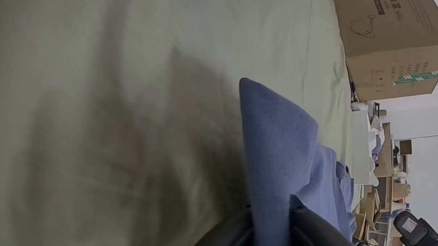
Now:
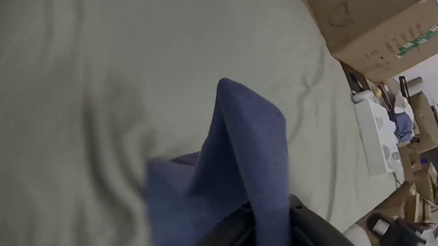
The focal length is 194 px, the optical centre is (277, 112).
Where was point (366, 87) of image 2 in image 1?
[359, 100]
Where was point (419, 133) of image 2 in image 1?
[378, 159]
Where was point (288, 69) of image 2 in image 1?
[327, 52]
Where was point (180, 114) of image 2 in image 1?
[260, 37]
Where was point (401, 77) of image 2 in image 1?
[376, 104]
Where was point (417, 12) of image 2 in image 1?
[431, 53]
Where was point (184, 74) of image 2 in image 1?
out of view
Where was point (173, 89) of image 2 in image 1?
[256, 3]
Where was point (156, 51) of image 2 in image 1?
out of view
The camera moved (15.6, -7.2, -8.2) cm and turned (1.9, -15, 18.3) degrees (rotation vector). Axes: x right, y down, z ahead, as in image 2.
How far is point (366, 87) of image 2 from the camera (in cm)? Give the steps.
Match in image 1: (359, 100)
Lens distortion: too large to triangulate
Estimated depth ≈ 91.9 cm
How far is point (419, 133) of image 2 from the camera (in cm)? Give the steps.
Match in image 1: (378, 159)
Lens distortion: too large to triangulate
Estimated depth ≈ 128.2 cm
